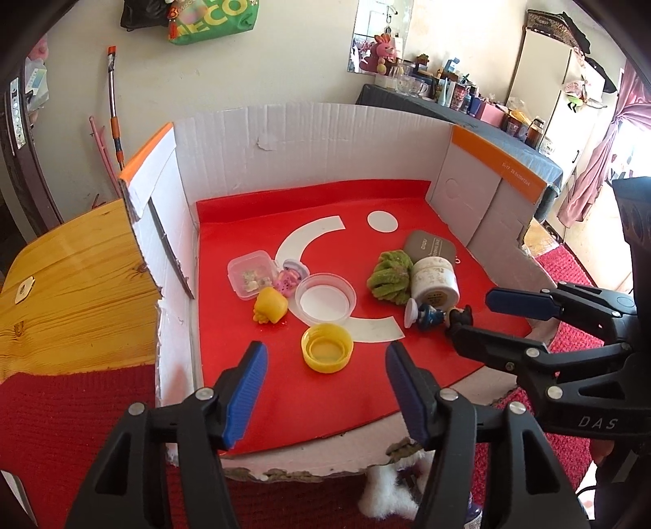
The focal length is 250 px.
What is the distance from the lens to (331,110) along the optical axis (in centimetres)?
18.2

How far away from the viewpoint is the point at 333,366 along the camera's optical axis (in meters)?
0.136

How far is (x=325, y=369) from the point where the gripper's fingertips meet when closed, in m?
0.017

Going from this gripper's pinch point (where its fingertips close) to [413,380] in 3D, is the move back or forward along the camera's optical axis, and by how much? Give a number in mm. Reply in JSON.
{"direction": "back", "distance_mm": 48}

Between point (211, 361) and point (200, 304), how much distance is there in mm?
46

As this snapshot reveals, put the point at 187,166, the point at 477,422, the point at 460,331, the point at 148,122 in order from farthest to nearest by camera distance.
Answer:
the point at 148,122 > the point at 187,166 > the point at 460,331 > the point at 477,422

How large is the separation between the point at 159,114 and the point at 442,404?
1.256 meters

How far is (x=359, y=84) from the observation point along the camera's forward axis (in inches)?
37.10

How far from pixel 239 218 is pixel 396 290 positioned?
6.21 inches

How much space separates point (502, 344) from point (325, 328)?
0.104 m

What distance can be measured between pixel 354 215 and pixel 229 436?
0.227 m

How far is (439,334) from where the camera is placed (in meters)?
0.167

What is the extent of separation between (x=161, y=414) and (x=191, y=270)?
0.130 metres

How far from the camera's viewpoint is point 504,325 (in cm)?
16.9

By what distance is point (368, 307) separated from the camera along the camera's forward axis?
0.590 feet

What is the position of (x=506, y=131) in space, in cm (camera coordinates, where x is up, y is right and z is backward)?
(88.5, 105.7, -97.4)

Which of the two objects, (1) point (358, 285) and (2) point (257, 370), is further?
(1) point (358, 285)

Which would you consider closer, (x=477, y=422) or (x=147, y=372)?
(x=477, y=422)

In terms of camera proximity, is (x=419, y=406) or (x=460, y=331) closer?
(x=419, y=406)

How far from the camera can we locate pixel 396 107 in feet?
2.663

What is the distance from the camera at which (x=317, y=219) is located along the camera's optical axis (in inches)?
9.39

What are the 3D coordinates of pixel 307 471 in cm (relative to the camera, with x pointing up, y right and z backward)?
(-7.5, -0.7, -7.8)

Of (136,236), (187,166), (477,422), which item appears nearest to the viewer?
(477,422)

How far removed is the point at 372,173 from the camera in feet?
0.786

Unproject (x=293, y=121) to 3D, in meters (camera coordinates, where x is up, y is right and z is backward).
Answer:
(0.137, -0.027, -0.179)

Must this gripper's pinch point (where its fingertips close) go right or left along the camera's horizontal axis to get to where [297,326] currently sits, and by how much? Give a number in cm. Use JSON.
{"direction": "left", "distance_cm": 1.9}

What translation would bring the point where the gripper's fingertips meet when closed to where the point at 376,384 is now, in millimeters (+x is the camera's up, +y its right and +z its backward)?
(-27, 31, -10)
